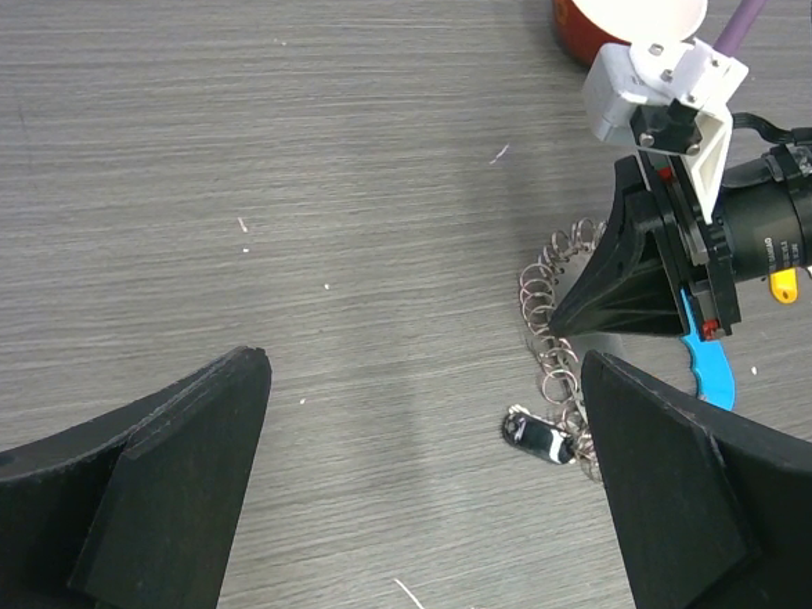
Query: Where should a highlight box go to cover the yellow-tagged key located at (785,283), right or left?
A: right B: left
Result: A: right
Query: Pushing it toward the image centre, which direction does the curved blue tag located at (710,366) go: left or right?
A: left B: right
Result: A: left
